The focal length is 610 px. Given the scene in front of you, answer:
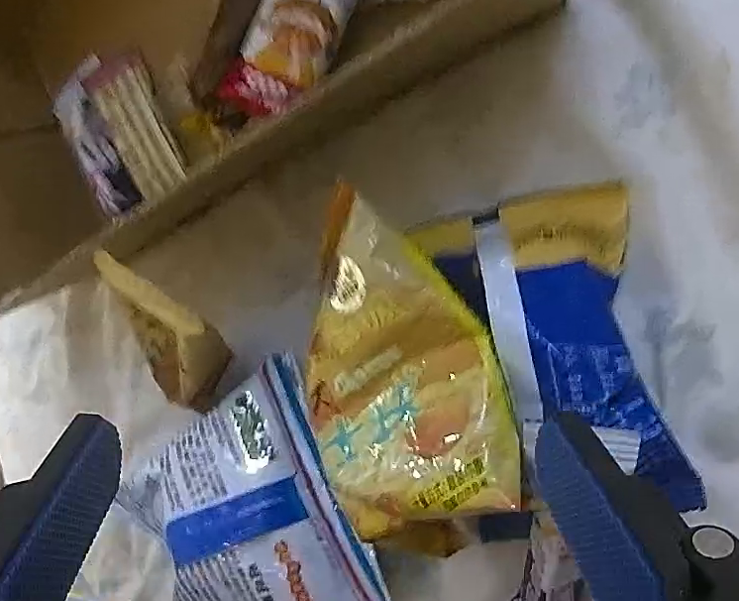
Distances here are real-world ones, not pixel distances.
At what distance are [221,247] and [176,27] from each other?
115 millimetres

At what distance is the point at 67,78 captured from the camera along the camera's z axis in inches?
12.33

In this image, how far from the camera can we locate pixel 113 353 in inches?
12.79

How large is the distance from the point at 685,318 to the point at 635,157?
5.4 centimetres

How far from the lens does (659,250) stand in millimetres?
175

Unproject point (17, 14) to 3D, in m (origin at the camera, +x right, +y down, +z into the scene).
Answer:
(-0.217, -0.175, 0.302)

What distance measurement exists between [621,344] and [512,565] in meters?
0.09

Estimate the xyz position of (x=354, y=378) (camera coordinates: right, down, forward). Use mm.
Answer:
(-4, 23, 178)

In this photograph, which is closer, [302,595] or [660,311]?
[660,311]

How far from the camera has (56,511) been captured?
0.266ft

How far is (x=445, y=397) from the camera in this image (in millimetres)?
162

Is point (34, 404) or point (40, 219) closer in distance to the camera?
point (40, 219)

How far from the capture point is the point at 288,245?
0.26 m

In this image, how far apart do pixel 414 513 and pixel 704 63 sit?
6.33 inches

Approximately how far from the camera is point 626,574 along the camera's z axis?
7.6 centimetres

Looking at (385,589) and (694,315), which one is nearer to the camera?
(694,315)

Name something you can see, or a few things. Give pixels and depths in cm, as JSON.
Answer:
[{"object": "blue-and-white packet", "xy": [245, 509], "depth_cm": 20.9}]

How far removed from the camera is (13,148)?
29.4 centimetres
